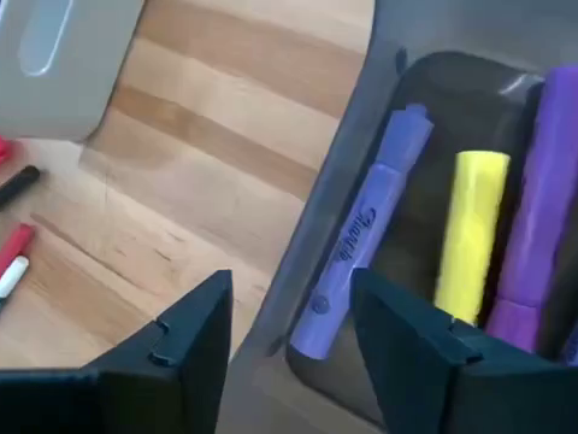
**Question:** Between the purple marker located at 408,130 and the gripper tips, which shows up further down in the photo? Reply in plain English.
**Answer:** The gripper tips are further down in the photo.

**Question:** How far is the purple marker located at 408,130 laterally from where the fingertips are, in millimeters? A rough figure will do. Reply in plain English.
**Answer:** The lateral move that lines the hand up with the purple marker located at 408,130 is 53 mm right.

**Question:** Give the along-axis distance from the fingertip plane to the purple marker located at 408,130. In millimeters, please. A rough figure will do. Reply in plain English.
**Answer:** In the gripper's forward direction, the gap from the tips to the purple marker located at 408,130 measures 72 mm.

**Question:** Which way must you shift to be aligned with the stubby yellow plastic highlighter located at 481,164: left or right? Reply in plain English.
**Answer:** To bring the tool in line with the stubby yellow plastic highlighter, nudge it right.

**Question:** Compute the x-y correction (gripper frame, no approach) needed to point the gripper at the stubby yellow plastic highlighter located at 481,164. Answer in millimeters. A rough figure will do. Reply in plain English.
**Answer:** The in-plane displacement from the gripper axis to the stubby yellow plastic highlighter located at 481,164 amounts to 76 mm right and 22 mm up.

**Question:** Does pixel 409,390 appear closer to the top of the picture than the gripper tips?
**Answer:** No.

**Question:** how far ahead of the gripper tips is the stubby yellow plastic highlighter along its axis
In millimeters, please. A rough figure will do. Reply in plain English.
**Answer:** Along the tool axis, the stubby yellow plastic highlighter sits beyond the tool tip by 54 mm.

